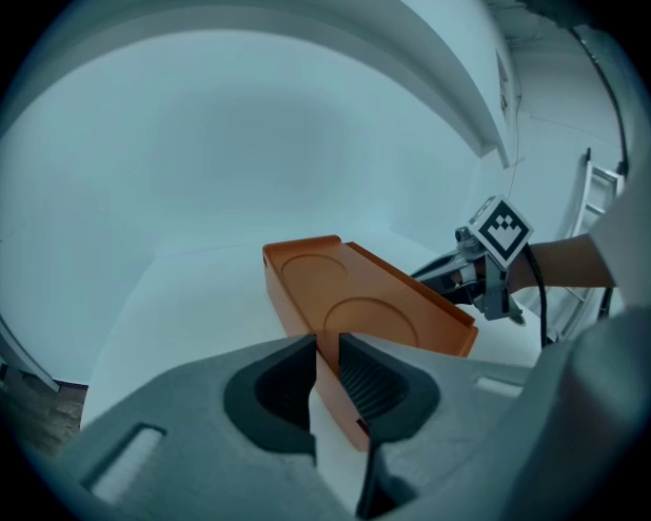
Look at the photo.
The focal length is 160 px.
Input: what depth is the spot at pixel <369, 290> at
Output: Around 0.161 m.
Input: How far off is the spot at pixel <304, 227> from the spot at pixel <245, 312>?
Output: Just about 0.301 m.
Input: What's the depth of the spot at pixel <240, 329> in this frame?
Output: The spot at pixel <240, 329> sits about 0.211 m away.
Input: Depth-wise, which is further back, the spot at pixel <245, 312> or the spot at pixel <200, 177>?
Output: The spot at pixel <200, 177> is the more distant one.
Input: Between the spot at pixel <304, 227> and the spot at pixel <185, 213>, which is nearer the lens?
Output: Looks like the spot at pixel <185, 213>.
Input: depth from camera for the spot at pixel <261, 269>
Output: Estimated at 0.328 m.
